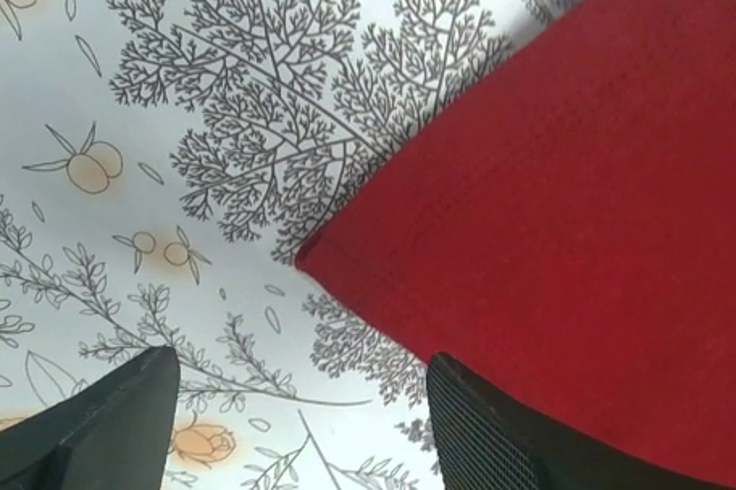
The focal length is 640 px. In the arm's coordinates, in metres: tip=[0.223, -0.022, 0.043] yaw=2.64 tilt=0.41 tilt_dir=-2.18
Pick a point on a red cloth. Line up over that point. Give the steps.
Red cloth: pixel (599, 231)
Spot straight below the gripper: (292, 301)
Error right in the picture ~ 0.083 m
Error up in the picture ~ 0.021 m
Picture right, in the arm's axes = (cos(yaw), sin(yaw)) = (cos(2.64), sin(2.64)) = (-0.877, 0.481)
Picture up, in the arm's axes = (-sin(yaw), cos(yaw)) = (-0.481, -0.877)
Move = error right * picture right + error up * picture up = 0.083 * (-0.877, 0.481) + 0.021 * (-0.481, -0.877) = (-0.083, 0.022) m
Goal = tip + move = (0.223, -0.022) + (-0.083, 0.022) = (0.140, 0.000) m
Length of the move = sqrt((-0.083)**2 + 0.022**2) = 0.086 m
Lined up before the move (within 0.02 m)? 0.086 >= 0.02, so no
